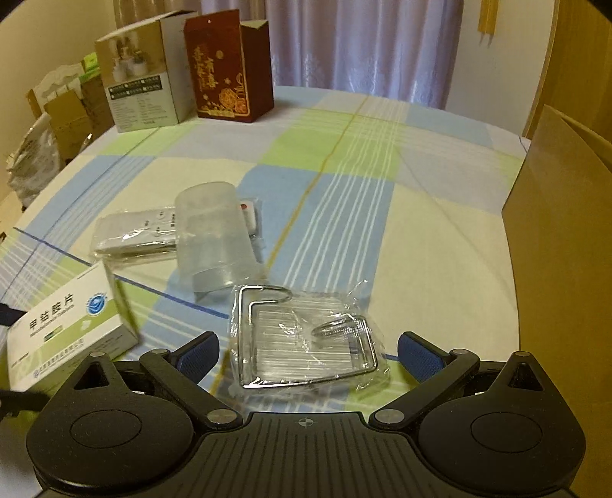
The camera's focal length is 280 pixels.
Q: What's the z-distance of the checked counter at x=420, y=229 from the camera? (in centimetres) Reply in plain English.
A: The checked counter at x=420, y=229 sits about 22.7 cm away.
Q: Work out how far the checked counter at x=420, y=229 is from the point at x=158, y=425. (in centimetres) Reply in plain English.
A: They're about 23.0 cm apart.
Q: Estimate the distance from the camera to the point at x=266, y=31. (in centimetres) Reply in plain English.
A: 28.8 cm or so.
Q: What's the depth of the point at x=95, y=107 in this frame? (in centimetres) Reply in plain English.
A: That's 71.9 cm.
